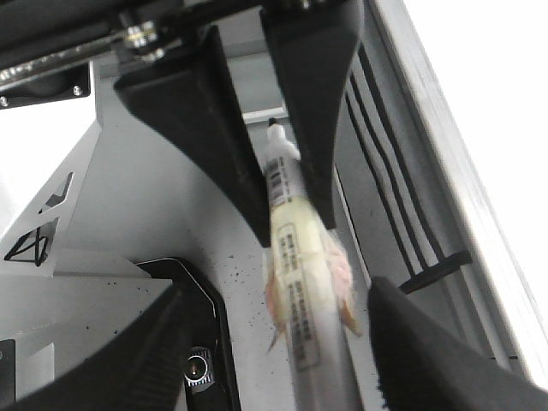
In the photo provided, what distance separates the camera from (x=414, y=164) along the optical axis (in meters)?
0.42

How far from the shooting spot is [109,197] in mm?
1171

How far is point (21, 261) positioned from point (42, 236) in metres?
0.04

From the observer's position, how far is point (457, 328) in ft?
1.40

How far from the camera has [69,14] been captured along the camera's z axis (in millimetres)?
100

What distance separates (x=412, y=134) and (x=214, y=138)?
1.136 feet

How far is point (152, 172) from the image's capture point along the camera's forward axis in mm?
1202

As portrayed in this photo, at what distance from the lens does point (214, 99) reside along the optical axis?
4.01 inches

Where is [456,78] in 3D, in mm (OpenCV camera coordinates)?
(126, -83, 297)

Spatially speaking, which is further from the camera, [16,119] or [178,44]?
[16,119]

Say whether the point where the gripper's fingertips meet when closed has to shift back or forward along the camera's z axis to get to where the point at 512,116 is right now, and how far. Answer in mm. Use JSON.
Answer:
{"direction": "forward", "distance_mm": 151}

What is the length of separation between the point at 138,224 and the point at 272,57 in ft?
3.65

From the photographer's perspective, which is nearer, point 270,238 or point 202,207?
point 270,238

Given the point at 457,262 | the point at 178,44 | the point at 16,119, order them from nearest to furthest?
1. the point at 178,44
2. the point at 457,262
3. the point at 16,119

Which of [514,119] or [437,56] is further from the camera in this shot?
[437,56]

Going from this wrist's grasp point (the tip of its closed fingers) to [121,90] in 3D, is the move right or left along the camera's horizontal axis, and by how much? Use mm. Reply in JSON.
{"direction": "left", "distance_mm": 36}

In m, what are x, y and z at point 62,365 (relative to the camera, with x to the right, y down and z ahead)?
(-0.258, 0.202, 0.506)

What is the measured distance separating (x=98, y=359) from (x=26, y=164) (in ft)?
1.35

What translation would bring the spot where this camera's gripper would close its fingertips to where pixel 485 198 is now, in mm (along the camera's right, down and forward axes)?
(135, -31, 159)

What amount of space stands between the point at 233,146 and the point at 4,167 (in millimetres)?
402

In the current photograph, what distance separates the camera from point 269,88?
1300 millimetres

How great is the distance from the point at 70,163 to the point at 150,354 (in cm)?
41.7

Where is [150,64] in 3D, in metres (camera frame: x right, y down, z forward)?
(-0.029, -0.030, 0.095)

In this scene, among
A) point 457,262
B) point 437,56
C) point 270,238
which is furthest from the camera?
point 457,262

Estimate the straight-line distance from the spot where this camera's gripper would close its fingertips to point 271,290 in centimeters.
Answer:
0.6

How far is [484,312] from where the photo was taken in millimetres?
368

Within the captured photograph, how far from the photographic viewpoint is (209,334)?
2.998ft
